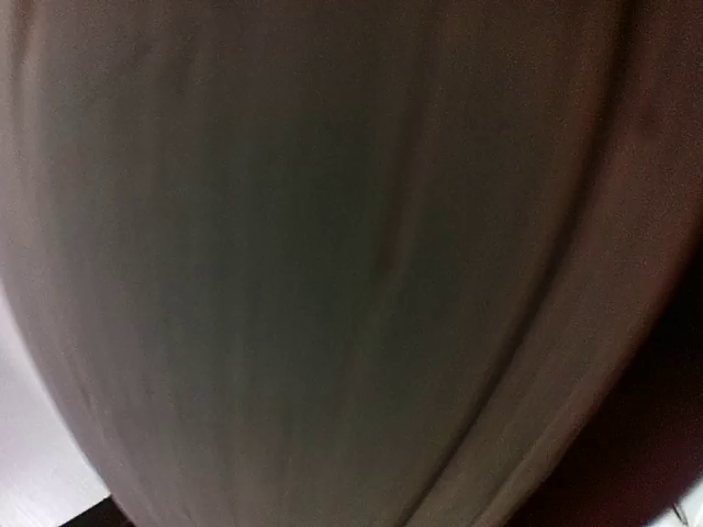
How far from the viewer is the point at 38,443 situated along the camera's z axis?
0.761 feet
